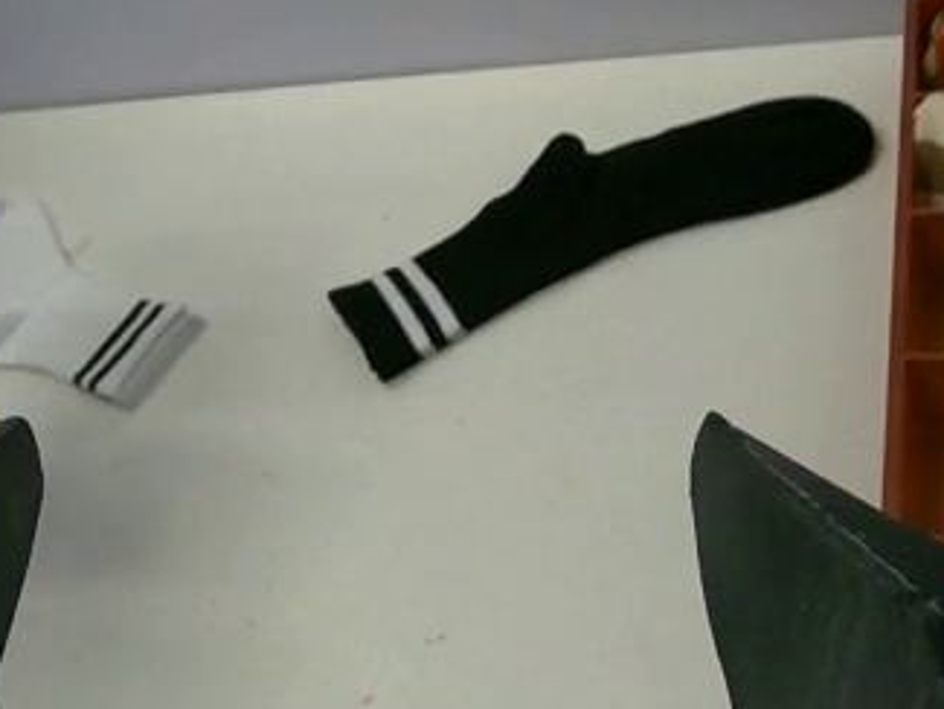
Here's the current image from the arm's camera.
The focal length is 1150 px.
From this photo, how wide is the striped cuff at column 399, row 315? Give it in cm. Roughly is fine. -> My estimate is 5 centimetres.
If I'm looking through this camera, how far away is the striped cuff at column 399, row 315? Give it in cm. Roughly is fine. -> Depth: 64 centimetres.
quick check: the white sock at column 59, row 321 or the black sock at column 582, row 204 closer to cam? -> The black sock is the nearer one.
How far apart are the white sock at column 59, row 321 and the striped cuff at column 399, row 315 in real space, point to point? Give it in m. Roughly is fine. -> 0.25 metres or so.
